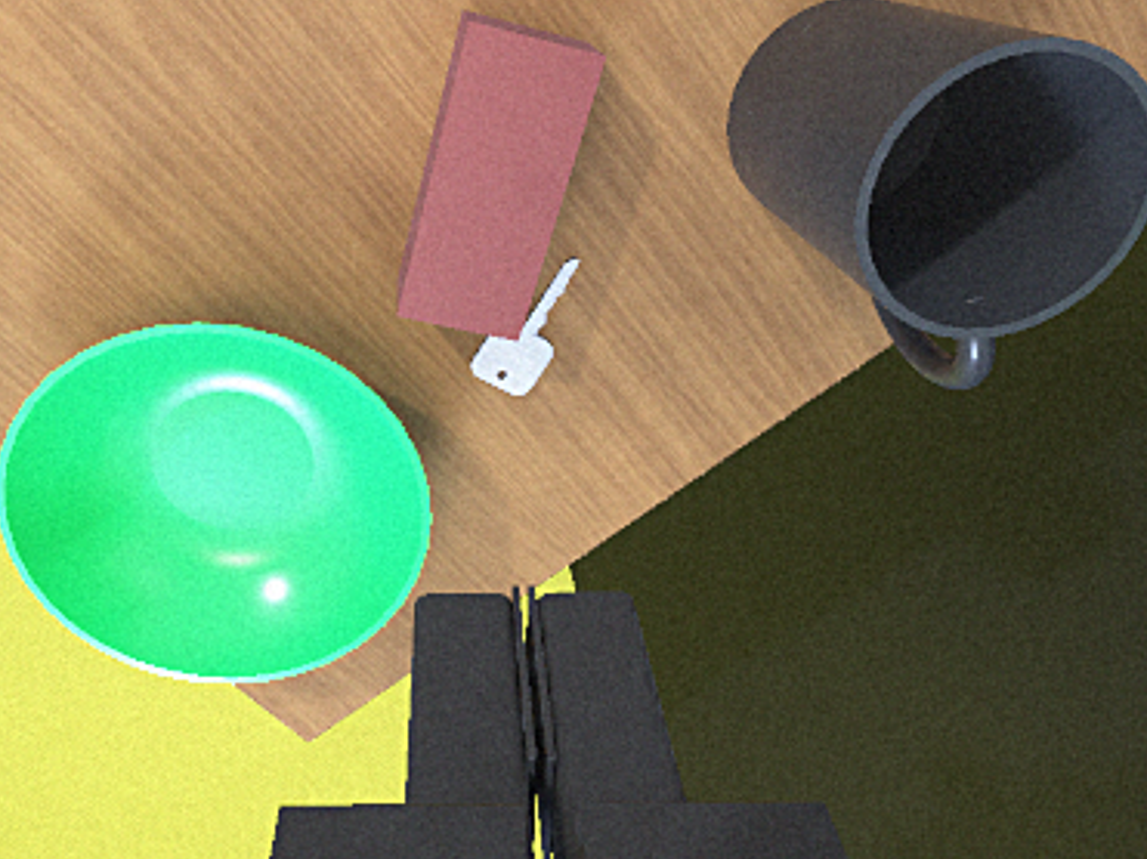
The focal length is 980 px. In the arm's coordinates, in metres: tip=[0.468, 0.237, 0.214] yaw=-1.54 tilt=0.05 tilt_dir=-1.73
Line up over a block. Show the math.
Block: pixel (496, 174)
Spot straight below the gripper: (445, 191)
Gap right in the picture ≈ 0.016 m
Gap up in the picture ≈ 0.006 m
Picture right, in the arm's axes = (cos(yaw), sin(yaw)) = (cos(-1.54), sin(-1.54)) = (0.031, -1.000)
Picture up, in the arm's axes = (-sin(yaw), cos(yaw)) = (1.000, 0.031)
Move = gap right × picture right + gap up × picture up = 0.016 × (0.031, -1.000) + 0.006 × (1.000, 0.031) = (0.006, -0.016) m
Target = tip + move = (0.468, 0.237) + (0.006, -0.016) = (0.474, 0.221) m
Length of the move = √(0.006² + (-0.016)²) = 0.017 m
Lined up before moving (within 0.02 m)? 0.017 < 0.02, so yes
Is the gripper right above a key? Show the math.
Key: pixel (530, 350)
Spot straight below the gripper: (445, 191)
Gap right in the picture ≈ 0.033 m
Gap up in the picture ≈ -0.070 m
Picture right, in the arm's axes = (cos(yaw), sin(yaw)) = (cos(-1.54), sin(-1.54)) = (0.031, -1.000)
Picture up, in the arm's axes = (-sin(yaw), cos(yaw)) = (1.000, 0.031)
Move = gap right × picture right + gap up × picture up = 0.033 × (0.031, -1.000) + (-0.070) × (1.000, 0.031) = (-0.069, -0.035) m
Target = tip + move = (0.468, 0.237) + (-0.069, -0.035) = (0.399, 0.202) m
Length of the move = √((-0.069)² + (-0.035)²) = 0.077 m
Lined up (within 0.02 m)? 0.077 ≥ 0.02, so no
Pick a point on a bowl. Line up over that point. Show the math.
Bowl: pixel (211, 502)
Spot straight below the gripper: (445, 191)
Gap right in the picture ≈ -0.095 m
Gap up in the picture ≈ -0.132 m
Picture right, in the arm's axes = (cos(yaw), sin(yaw)) = (cos(-1.54), sin(-1.54)) = (0.031, -1.000)
Picture up, in the arm's axes = (-sin(yaw), cos(yaw)) = (1.000, 0.031)
Move = gap right × picture right + gap up × picture up = -0.095 × (0.031, -1.000) + (-0.132) × (1.000, 0.031) = (-0.135, 0.091) m
Target = tip + move = (0.468, 0.237) + (-0.135, 0.091) = (0.333, 0.328) m
Length of the move = √((-0.135)² + 0.091²) = 0.163 m
Lined up before moving (within 0.02 m)? 0.163 ≥ 0.02, so no
